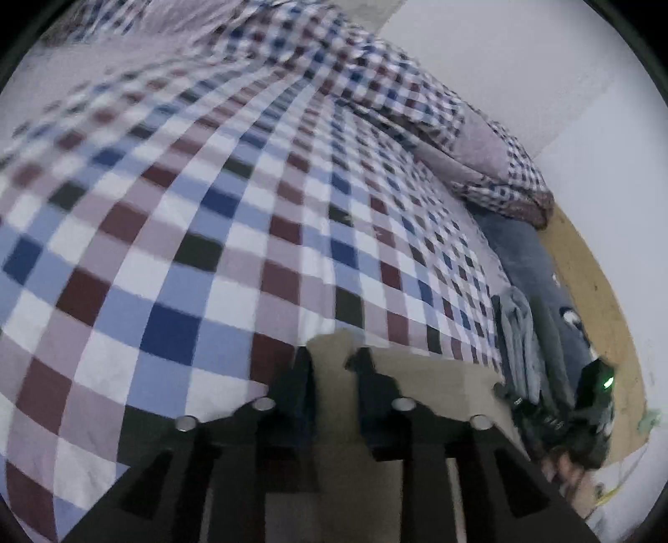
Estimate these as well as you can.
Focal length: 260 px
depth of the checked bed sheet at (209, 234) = 13.3 cm
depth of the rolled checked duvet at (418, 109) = 46.7 cm
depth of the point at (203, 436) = 6.3 cm
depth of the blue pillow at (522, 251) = 70.5 cm
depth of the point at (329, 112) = 38.7 cm
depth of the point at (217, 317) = 11.2 cm
